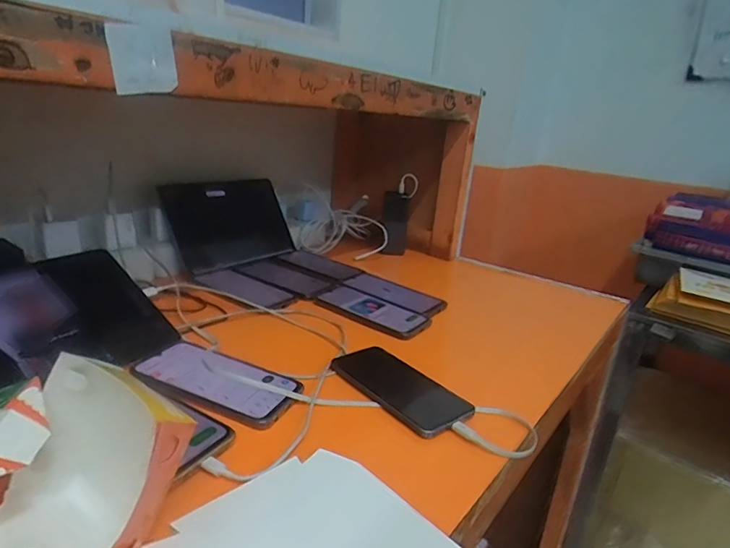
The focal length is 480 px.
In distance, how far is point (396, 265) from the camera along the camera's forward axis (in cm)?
100.7

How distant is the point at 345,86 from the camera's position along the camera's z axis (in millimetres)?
625

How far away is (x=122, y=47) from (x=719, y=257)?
3.145ft

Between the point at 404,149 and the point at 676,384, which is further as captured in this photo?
the point at 676,384

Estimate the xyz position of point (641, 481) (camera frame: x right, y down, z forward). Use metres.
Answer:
(0.581, 0.435, 1.003)

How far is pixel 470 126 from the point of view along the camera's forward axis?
0.910 meters

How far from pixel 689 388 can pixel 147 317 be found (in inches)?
49.57

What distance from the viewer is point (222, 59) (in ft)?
1.583

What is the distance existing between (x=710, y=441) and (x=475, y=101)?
103.4cm

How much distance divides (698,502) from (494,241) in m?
0.855

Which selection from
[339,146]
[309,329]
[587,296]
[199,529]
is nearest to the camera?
[199,529]

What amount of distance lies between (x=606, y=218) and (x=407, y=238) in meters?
0.661

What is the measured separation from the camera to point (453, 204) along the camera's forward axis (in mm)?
1005

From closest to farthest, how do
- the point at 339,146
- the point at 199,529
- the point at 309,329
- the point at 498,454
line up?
the point at 199,529, the point at 498,454, the point at 309,329, the point at 339,146

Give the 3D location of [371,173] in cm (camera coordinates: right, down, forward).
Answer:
(1.4, -22.8, 108.7)

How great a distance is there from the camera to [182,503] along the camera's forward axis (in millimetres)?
352

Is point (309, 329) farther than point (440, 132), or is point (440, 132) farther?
point (440, 132)

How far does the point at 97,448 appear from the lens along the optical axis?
36.8cm

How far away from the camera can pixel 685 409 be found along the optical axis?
1.210 m

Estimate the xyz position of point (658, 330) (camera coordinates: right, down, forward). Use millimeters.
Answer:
(507, 98, 823)

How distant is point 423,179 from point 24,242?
2.303 feet

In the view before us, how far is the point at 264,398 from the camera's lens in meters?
0.473

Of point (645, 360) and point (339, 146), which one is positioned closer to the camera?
point (339, 146)
